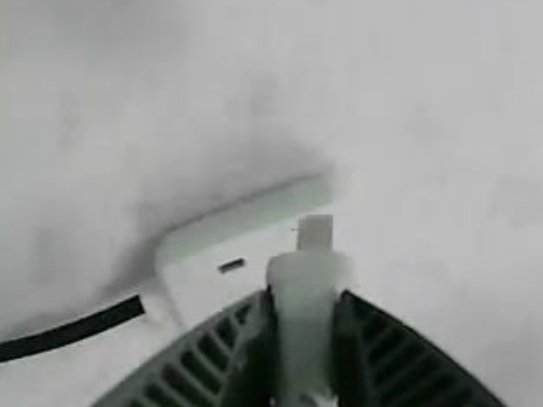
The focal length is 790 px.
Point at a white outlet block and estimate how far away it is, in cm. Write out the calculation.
Pixel: (212, 260)
Opposite edges: (164, 288), (332, 197)
Size in the image = √((332 - 164)² + (288 - 197)²) = 191 px
Real size ≈ 5.0 cm
Distance = focal length · real size / size in the image = 790 · 5.0 / 191 = 20.7 cm
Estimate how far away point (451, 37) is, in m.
0.203
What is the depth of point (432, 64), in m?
0.205
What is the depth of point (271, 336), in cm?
12.0
